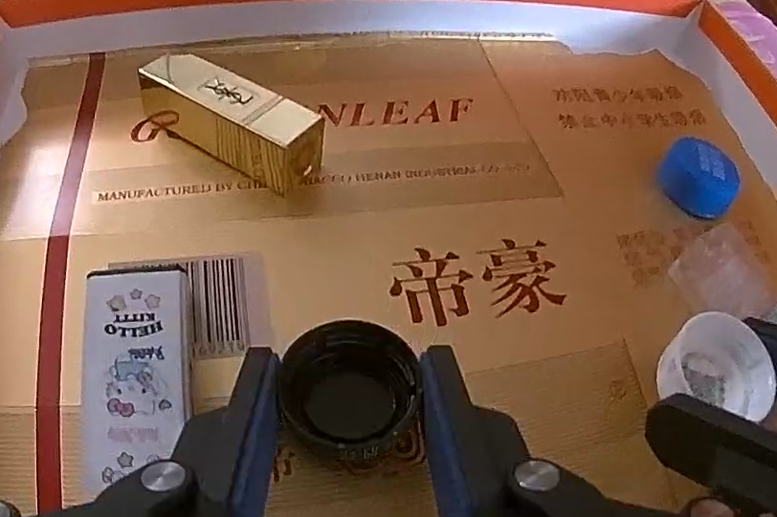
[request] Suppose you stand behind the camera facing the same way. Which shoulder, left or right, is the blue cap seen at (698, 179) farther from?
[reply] Left.
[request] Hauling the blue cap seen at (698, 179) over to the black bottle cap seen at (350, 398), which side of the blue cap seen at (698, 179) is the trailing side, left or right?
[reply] Right.
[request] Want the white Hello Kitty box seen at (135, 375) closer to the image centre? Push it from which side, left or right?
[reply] Left.
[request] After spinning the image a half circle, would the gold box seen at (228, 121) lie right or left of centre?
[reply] Right.
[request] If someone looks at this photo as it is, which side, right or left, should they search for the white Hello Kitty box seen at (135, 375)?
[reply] Left.
